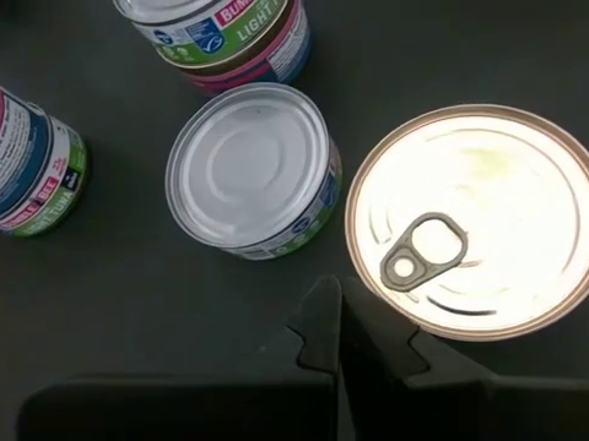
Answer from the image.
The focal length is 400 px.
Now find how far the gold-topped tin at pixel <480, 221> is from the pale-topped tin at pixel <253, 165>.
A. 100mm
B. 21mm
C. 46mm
A. 100mm
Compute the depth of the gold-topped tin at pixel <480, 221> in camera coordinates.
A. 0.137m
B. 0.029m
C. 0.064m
A. 0.137m
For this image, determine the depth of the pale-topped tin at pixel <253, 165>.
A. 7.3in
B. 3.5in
A. 7.3in
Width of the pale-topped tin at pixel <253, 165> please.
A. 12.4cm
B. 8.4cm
B. 8.4cm
